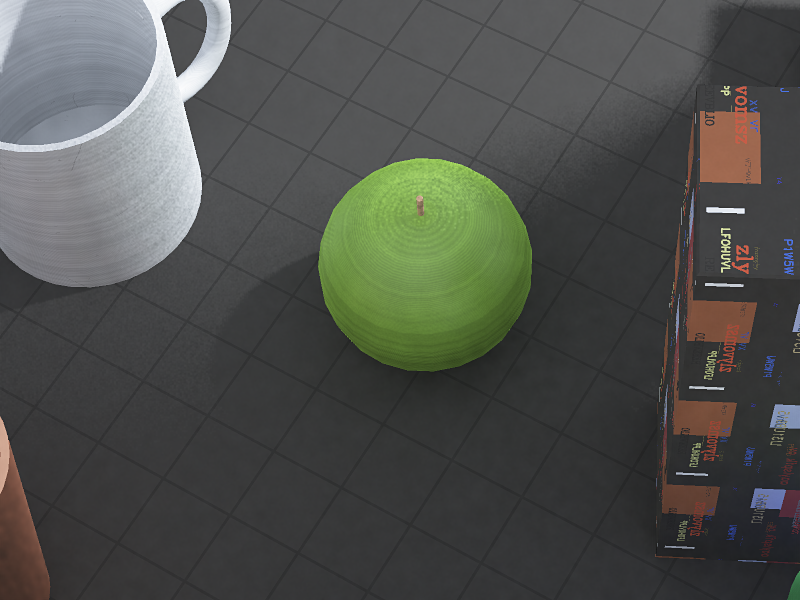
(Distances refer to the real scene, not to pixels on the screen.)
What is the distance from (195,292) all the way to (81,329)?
4.8 cm

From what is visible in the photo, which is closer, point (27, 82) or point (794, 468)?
point (794, 468)

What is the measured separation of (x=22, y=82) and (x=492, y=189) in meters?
0.207

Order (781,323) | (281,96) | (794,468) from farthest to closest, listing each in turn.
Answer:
(281,96), (794,468), (781,323)

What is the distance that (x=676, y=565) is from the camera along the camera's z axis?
0.751 metres

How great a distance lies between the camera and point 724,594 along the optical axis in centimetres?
74.4

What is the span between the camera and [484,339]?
75.6cm

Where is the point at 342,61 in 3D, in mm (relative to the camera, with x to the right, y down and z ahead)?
(-25, -102, 871)

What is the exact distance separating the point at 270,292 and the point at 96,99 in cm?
11.9

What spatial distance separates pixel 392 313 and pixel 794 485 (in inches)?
6.20

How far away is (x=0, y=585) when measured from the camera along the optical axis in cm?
69.7

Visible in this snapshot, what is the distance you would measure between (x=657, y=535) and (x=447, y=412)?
0.097m

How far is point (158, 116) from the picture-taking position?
2.504 feet

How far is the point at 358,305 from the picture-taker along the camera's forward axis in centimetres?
74.8

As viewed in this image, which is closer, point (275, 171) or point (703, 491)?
point (703, 491)

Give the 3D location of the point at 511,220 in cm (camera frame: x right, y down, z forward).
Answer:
(4.1, -3.0, 75.7)

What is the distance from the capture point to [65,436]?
791 mm

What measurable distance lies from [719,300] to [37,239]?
316mm

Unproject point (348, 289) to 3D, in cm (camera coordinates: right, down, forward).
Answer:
(-1.9, -0.4, 74.9)

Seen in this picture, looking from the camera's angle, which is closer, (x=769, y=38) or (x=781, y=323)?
(x=781, y=323)

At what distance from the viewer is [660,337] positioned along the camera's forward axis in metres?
0.798

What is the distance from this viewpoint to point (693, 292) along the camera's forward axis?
1.909 feet

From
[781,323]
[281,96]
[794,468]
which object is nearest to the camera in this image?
[781,323]
